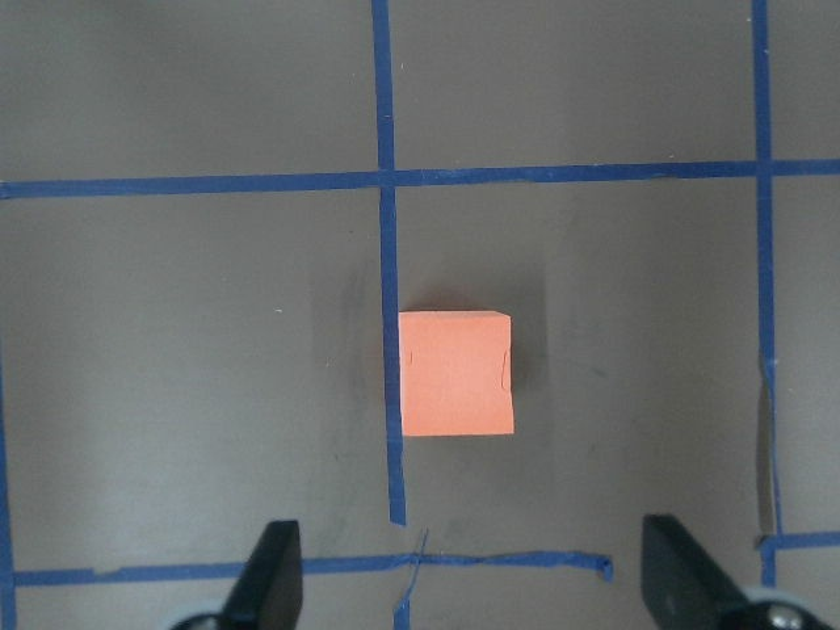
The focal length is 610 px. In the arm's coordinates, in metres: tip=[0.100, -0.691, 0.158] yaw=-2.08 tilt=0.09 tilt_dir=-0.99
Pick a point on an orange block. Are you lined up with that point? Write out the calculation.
Orange block: pixel (453, 351)
Spot straight below the gripper: (435, 420)
Offset right in the image ≈ 0.010 m
Offset up in the image ≈ 0.036 m
Image right, in the arm's axes = (cos(yaw), sin(yaw)) = (cos(-2.08), sin(-2.08)) = (-0.487, -0.873)
Image up, in the arm's axes = (-sin(yaw), cos(yaw)) = (0.873, -0.487)
Move = offset right × image right + offset up × image up = 0.010 × (-0.487, -0.873) + 0.036 × (0.873, -0.487) = (0.027, -0.026) m
Goal = tip + move = (0.100, -0.691) + (0.027, -0.026) = (0.127, -0.717) m
Distance to move = √(0.027² + (-0.026)²) = 0.037 m
Lined up (within 0.02 m)? 0.037 ≥ 0.02, so no
